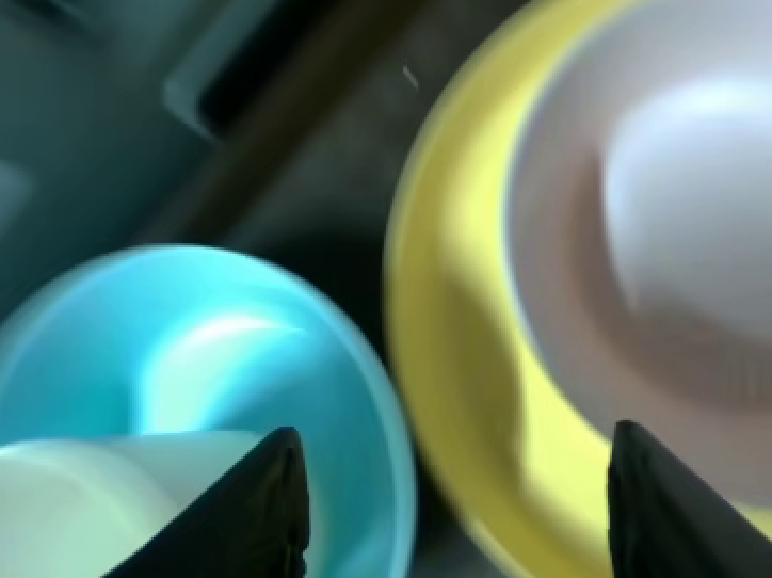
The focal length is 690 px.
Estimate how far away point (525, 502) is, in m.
0.189
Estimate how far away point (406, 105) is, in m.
0.219
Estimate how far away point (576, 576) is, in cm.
17.8
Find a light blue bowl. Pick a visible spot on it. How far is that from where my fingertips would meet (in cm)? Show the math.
Where the fingertips would meet: at (442, 485), depth ≈ 9.5 cm
Light blue bowl: at (178, 340), depth ≈ 21.0 cm
Ahead = object depth - fingertip depth = 21.0 - 9.5 = 11.5 cm
Right of the fingertips ≈ -8.1 cm
Down from the fingertips ≈ -0.2 cm
Straight-line distance = √(ahead² + right² + down²) = √(11.5² + (-8.1)² + (-0.2)²) = 14.1 cm
